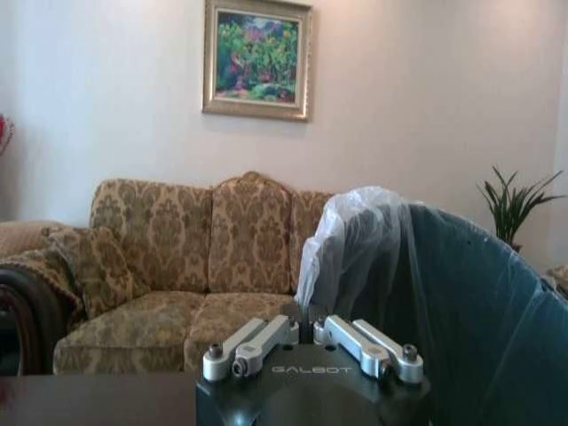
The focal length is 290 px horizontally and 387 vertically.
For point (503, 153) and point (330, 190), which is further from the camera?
point (503, 153)

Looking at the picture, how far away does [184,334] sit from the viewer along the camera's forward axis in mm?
1286

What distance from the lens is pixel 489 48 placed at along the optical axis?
7.600 ft

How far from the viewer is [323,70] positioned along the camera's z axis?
2.19 metres

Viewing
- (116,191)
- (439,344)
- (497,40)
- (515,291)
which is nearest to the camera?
(515,291)

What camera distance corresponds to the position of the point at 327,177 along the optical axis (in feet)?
7.27

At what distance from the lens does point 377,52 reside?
2.22 meters

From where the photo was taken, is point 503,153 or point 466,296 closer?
point 466,296

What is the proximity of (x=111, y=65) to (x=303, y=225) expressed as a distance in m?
1.59

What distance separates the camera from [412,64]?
2.25 m

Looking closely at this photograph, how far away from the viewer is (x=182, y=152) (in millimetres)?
2096

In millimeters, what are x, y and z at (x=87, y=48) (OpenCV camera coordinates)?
(-1384, -875, 2008)

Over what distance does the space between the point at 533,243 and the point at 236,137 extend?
2.59m

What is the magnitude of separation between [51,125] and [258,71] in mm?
1473

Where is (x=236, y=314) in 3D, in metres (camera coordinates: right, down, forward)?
(-0.242, 0.369, 1.423)

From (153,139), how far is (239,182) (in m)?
0.69

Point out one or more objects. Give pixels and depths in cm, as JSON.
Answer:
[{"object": "bin", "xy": [461, 293], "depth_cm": 26.0}]

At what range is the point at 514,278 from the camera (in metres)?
0.24
